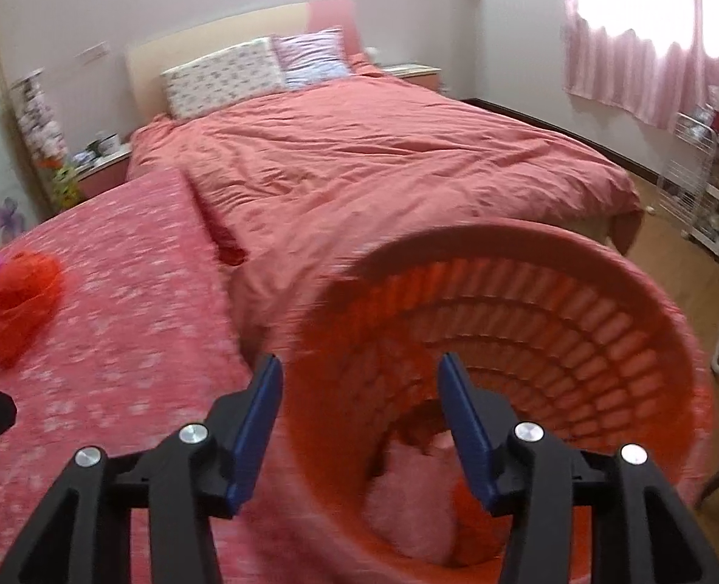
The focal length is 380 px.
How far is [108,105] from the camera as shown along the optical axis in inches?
69.11

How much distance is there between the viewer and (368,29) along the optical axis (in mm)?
2191

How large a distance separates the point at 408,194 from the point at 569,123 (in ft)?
6.988

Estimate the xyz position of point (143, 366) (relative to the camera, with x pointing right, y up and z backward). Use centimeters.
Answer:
(-13.4, -4.8, -20.2)

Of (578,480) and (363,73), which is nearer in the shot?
(578,480)

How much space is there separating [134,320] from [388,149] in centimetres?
99.3

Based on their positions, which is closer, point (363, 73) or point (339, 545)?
point (339, 545)

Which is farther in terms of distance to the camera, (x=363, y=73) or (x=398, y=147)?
(x=363, y=73)

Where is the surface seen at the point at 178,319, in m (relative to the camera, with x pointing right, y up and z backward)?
(-0.122, -0.020, -0.232)

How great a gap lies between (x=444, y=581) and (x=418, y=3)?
310.8 cm

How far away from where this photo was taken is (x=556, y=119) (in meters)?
2.211

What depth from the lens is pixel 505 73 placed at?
2.412m

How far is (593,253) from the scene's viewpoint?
0.798 ft

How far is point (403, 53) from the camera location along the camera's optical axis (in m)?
2.397

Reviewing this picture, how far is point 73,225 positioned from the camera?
0.383 metres

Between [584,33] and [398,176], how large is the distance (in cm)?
200.9

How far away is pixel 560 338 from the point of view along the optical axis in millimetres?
304
